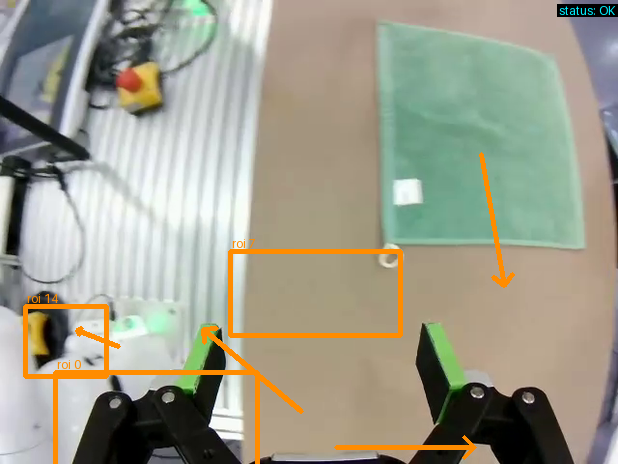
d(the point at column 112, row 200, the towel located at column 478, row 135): 62.8 centimeters.
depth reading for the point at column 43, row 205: 58.4 centimeters.
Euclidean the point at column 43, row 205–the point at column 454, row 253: 76.7 centimeters.
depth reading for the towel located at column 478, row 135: 44.4 centimeters.
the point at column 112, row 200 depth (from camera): 58.1 centimeters.
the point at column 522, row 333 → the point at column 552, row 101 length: 37.7 centimeters.
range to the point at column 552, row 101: 45.0 centimeters.
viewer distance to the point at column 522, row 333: 41.6 centimeters.
